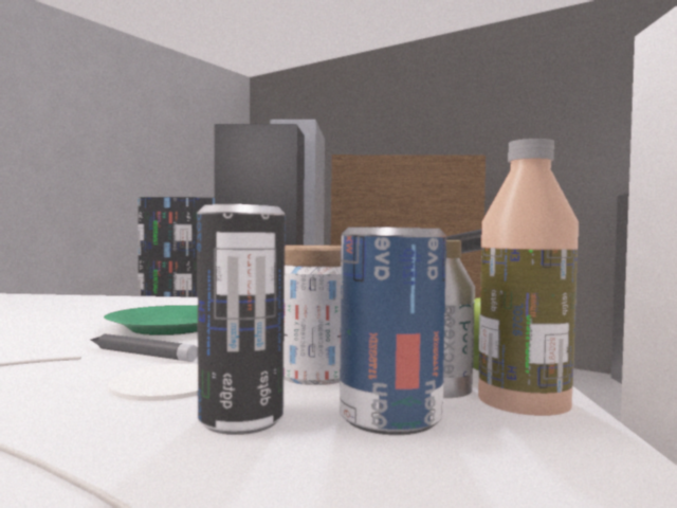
1. Okay, how far behind the jar at (312, 314) does point (99, 362) sit?
Estimated 2.7 inches.
2. Okay, how far behind the can at (240, 318) does the plate at (158, 318) sit?
Estimated 14.3 inches.
3. Okay, how far behind point (288, 505) does point (5, 410) sit?
Estimated 4.4 inches.
4. Estimate, in the real 3D scene, the distance from the can at (240, 318) to point (452, 311).
The distance is about 6.2 inches.
5. Give the depth of the bottle at (528, 289) relative to the camera.
It's 13.2 inches away.
6. Which is the far one, point (151, 346) or point (278, 372)?
Looks like point (151, 346).
